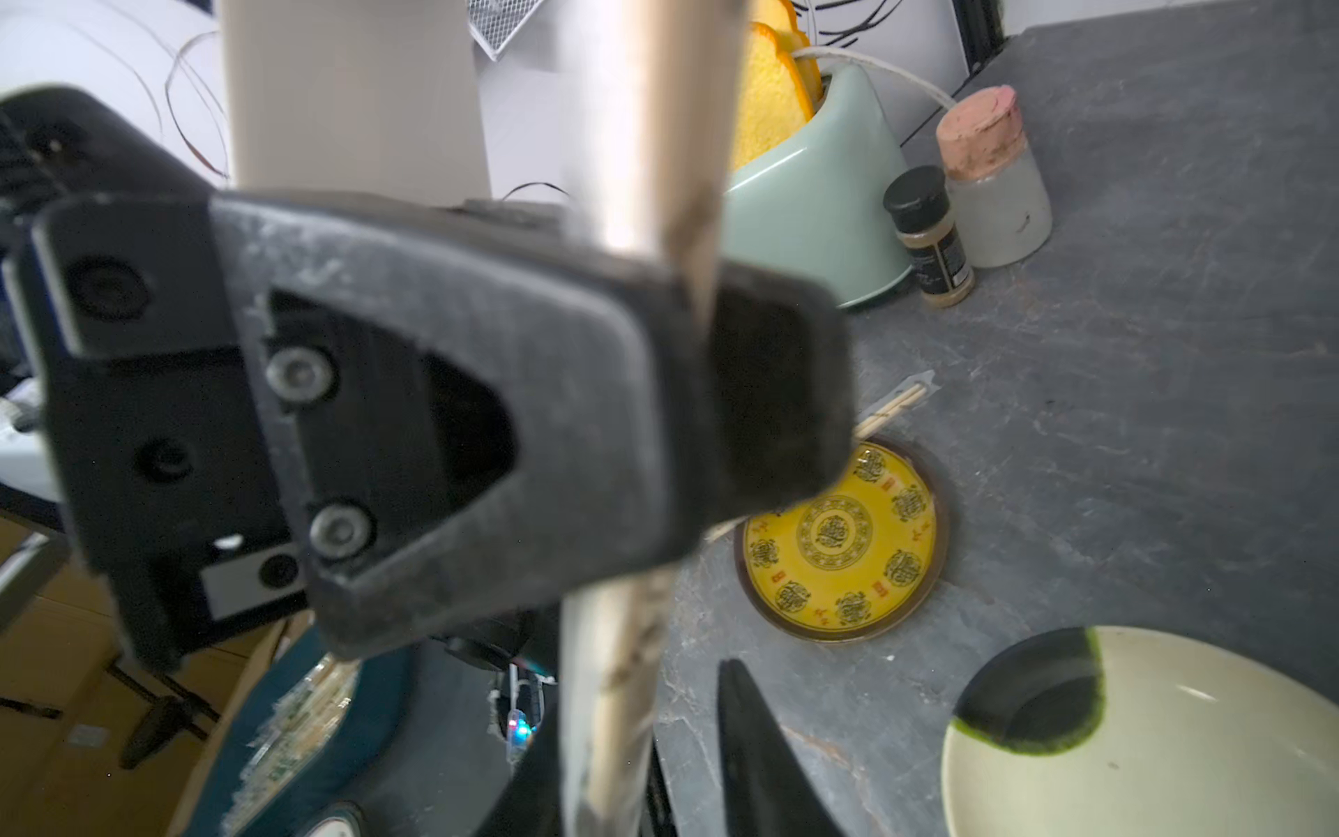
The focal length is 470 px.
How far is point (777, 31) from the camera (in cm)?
36.4
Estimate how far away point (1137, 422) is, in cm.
26.8
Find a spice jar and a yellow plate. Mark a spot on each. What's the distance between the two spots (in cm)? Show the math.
Spice jar: pixel (918, 204), depth ≈ 33.3 cm
Yellow plate: pixel (839, 559), depth ≈ 32.8 cm
Offset in the image plane ≈ 24.1 cm
Depth offset = 33.3 − 32.8 = 0.5 cm
Distance = √(offset in the image plane² + depth offset²) = √(24.1² + 0.5²) = 24.1 cm
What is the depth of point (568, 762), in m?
0.057
